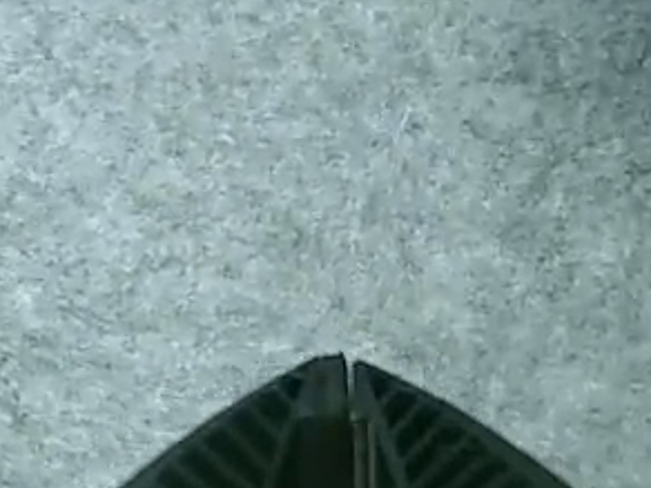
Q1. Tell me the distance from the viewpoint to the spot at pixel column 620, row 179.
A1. 20.0 cm

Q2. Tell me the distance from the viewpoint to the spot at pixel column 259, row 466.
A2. 11.1 cm

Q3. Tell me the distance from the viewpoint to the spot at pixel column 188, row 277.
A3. 22.2 cm

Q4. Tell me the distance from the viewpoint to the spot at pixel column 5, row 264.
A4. 22.9 cm

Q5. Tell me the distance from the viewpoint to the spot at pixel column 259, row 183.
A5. 21.3 cm

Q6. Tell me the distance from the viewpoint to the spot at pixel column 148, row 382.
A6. 23.1 cm

